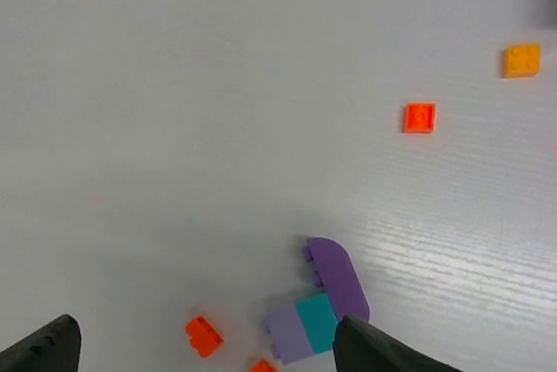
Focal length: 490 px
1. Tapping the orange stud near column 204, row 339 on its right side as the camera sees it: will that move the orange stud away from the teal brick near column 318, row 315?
yes
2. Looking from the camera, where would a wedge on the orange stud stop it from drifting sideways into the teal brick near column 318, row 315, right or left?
right
